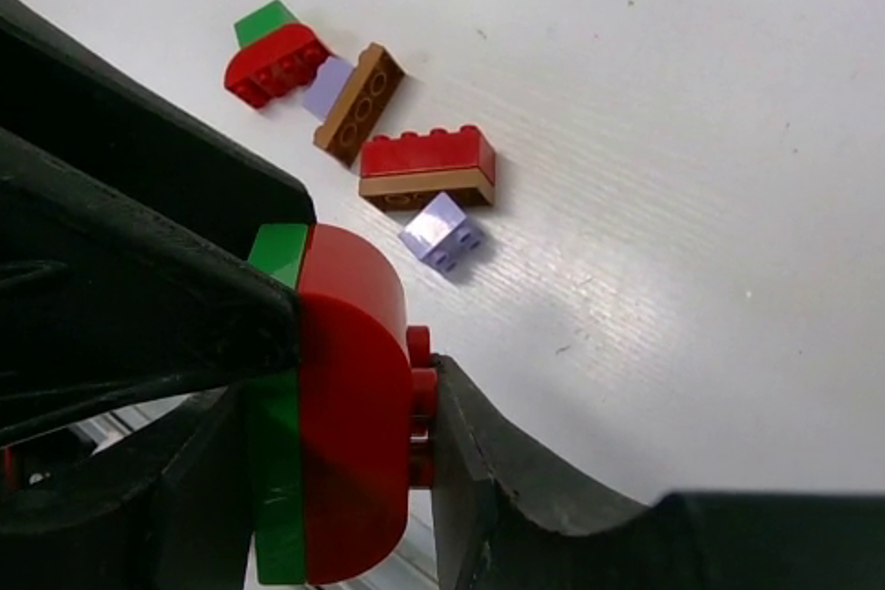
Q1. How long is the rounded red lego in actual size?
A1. roughly 63mm

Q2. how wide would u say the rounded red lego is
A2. roughly 19mm

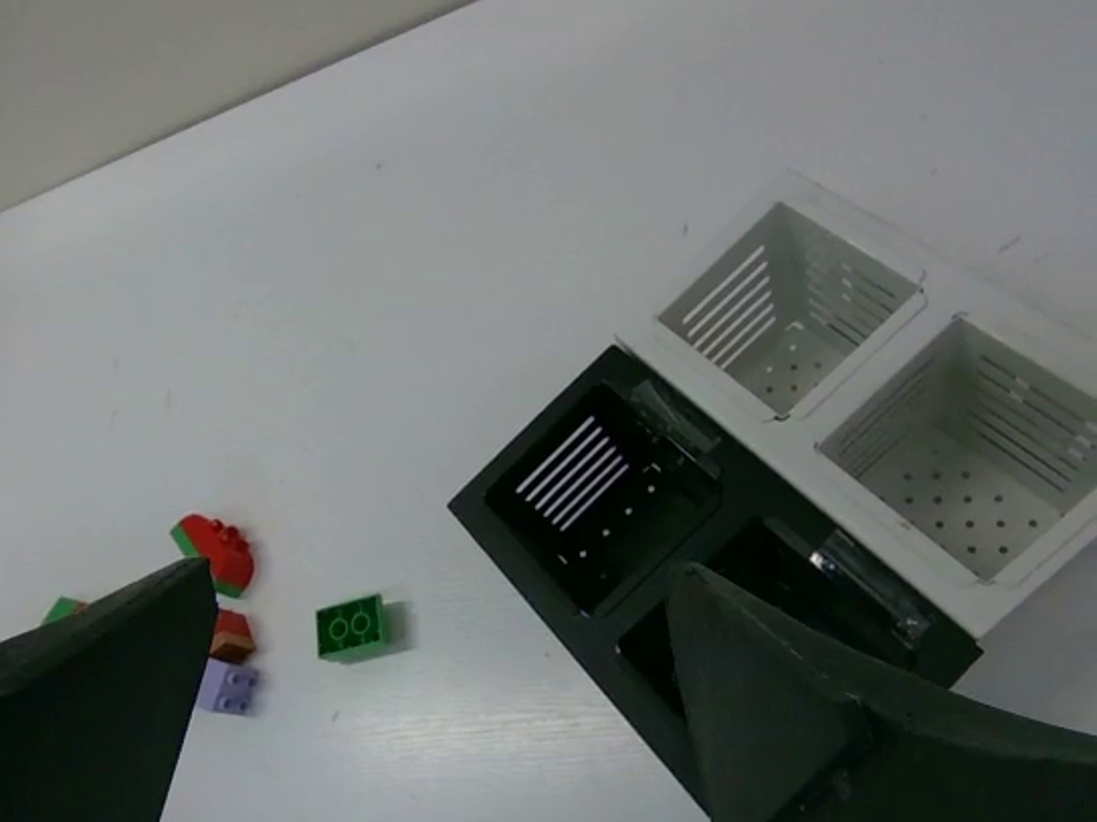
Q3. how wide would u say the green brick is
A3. roughly 33mm

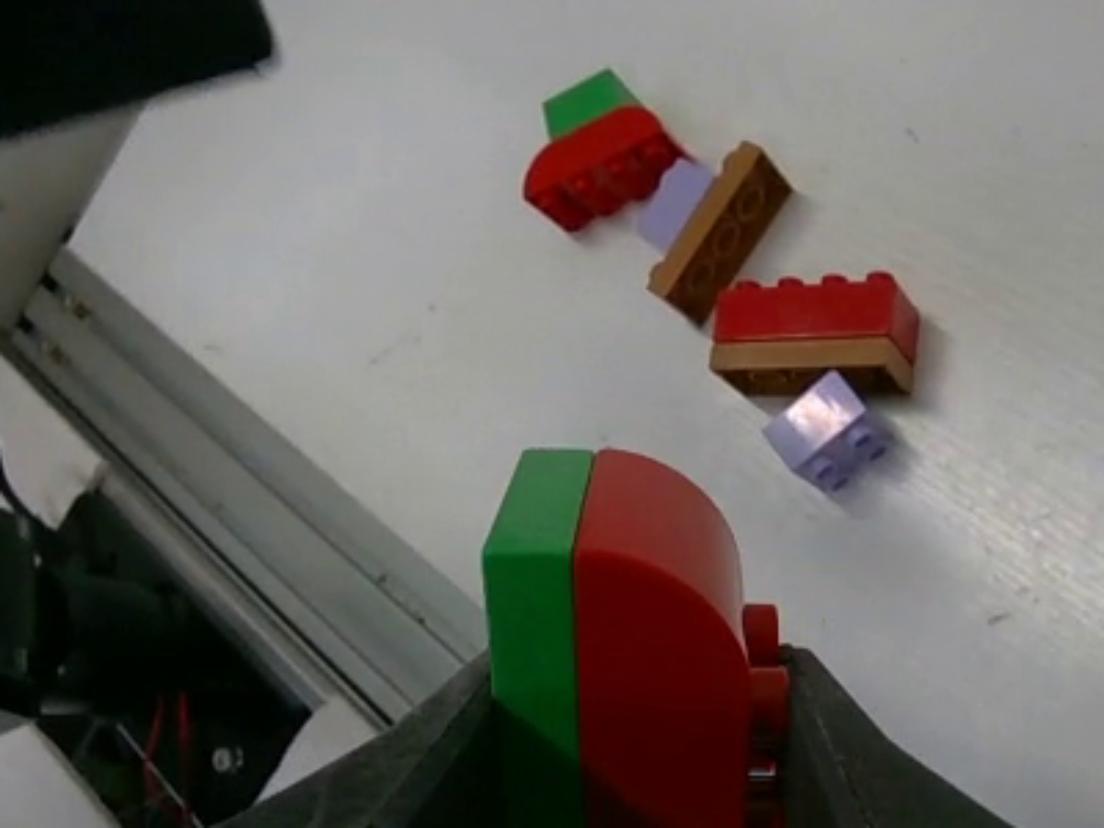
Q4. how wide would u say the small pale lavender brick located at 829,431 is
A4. roughly 32mm

